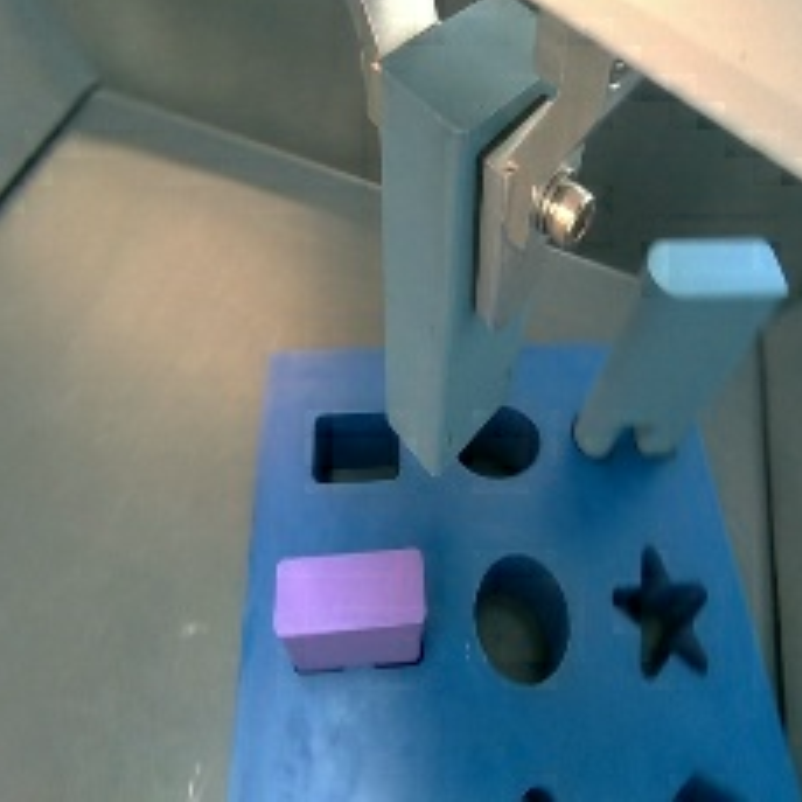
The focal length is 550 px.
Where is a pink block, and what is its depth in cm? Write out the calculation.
Position in the image: (348, 611)
Endpoints: (273, 616), (423, 604)
Size in pixels = √((423 − 273)² + (616 − 604)²) = 150 px
Actual size ≈ 5.3 cm
Depth = focal length × actual size ÷ size in pixels = 550 × 5.3 ÷ 150 = 19.4 cm
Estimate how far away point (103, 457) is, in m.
0.316
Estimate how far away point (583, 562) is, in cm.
25.7
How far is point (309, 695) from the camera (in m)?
0.226
